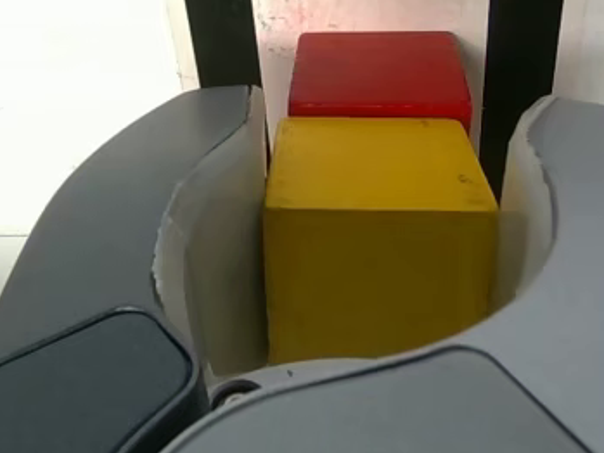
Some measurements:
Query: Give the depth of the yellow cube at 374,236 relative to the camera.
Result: 11.7 cm
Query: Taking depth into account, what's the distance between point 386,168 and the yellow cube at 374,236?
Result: 1.6 cm
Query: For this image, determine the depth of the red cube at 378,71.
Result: 15.9 cm
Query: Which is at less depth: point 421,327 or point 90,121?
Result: point 421,327
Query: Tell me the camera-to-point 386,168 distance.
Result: 12.6 cm
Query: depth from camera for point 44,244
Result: 8.4 cm
